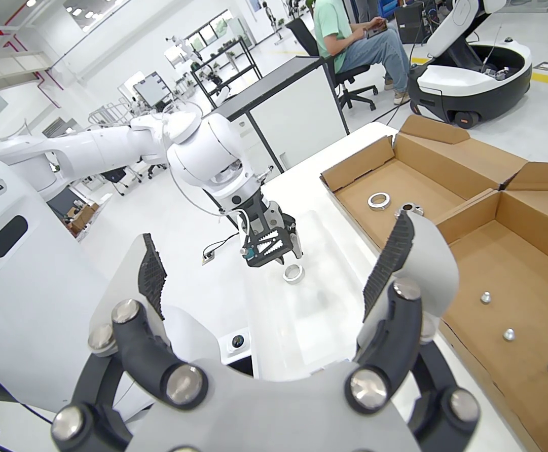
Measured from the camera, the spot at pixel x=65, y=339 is 35.1 centimetres away.
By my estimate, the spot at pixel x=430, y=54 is 158.5 centimetres from the camera.
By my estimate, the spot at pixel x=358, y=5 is 329.9 centimetres from the camera.
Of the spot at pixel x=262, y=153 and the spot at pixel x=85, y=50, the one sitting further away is the spot at pixel x=85, y=50.
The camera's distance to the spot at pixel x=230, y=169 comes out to 37.9 centimetres.
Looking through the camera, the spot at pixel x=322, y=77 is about 95.9 centimetres away.
